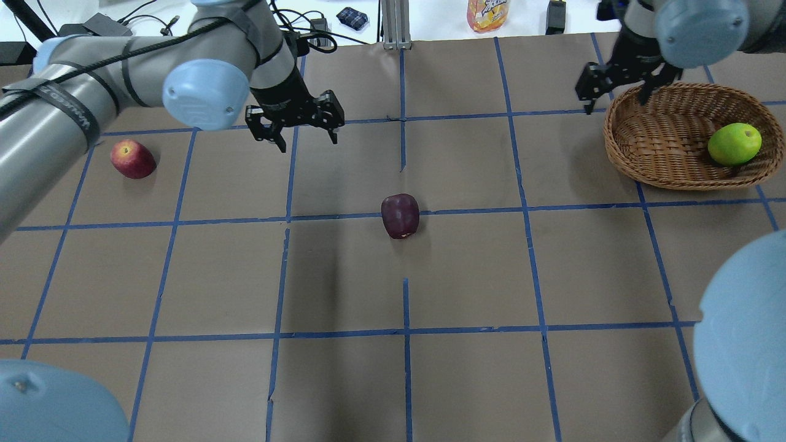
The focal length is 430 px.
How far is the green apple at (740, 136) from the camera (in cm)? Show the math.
Opposite edges: (731, 149), (749, 124)
True size ≈ 5.7 cm
Size in pixels = √((749 − 731)² + (149 − 124)²) = 31 px
Distance from the camera = focal length × true size / size in pixels = 430 × 5.7 / 31 = 79.1 cm
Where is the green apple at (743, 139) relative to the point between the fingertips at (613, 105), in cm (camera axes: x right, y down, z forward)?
28.6, 4.6, 7.2
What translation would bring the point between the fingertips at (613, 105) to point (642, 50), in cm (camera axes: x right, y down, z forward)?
-3.5, -3.6, -14.8
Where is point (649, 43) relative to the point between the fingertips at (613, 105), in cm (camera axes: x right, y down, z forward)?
-2.8, -4.4, -15.2
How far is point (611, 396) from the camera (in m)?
0.723
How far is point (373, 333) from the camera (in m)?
0.786
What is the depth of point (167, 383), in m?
0.770
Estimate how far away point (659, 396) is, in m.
0.722
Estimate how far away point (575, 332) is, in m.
0.771
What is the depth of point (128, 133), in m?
1.012
